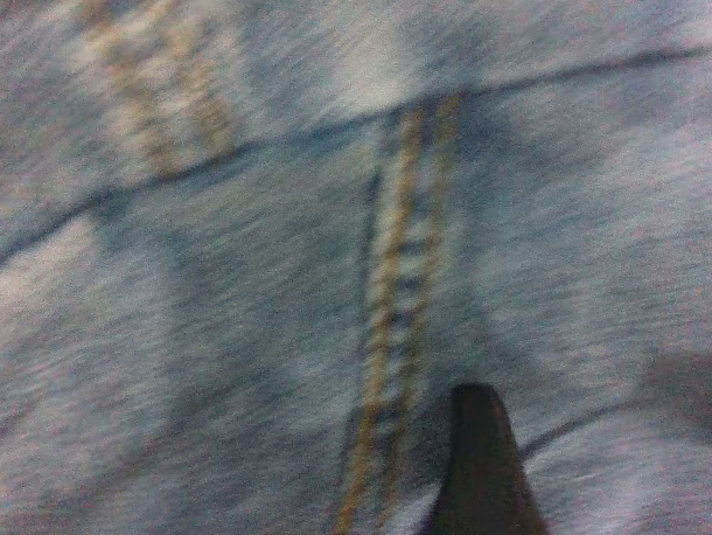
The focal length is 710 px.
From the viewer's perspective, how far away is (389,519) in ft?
0.44

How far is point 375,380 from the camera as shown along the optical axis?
129 millimetres

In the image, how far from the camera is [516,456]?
0.10m

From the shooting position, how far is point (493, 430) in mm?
106

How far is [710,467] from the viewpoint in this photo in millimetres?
125

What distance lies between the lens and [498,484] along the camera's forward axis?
93 mm

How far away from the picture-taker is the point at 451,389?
0.13m

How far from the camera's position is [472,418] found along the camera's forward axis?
4.37 inches

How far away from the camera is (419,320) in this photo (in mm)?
128
